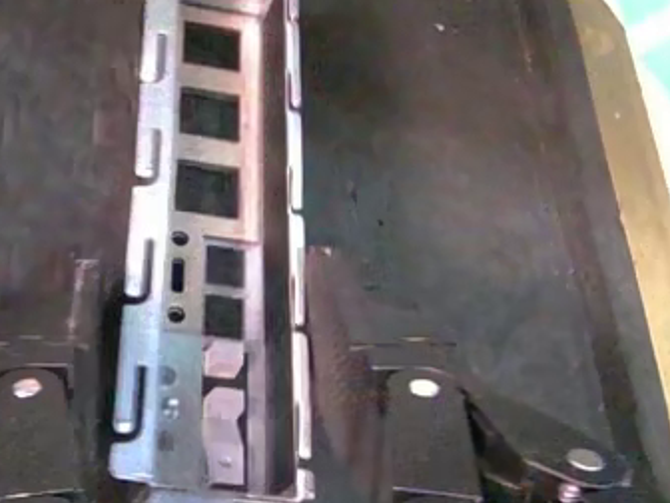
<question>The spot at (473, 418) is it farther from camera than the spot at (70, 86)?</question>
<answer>No.</answer>
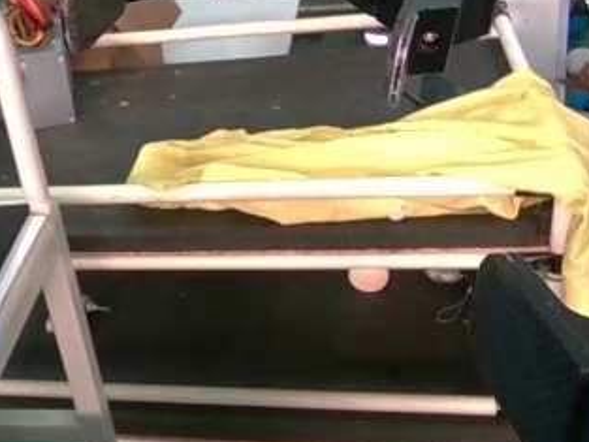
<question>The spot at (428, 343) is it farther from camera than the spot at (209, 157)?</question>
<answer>Yes.</answer>
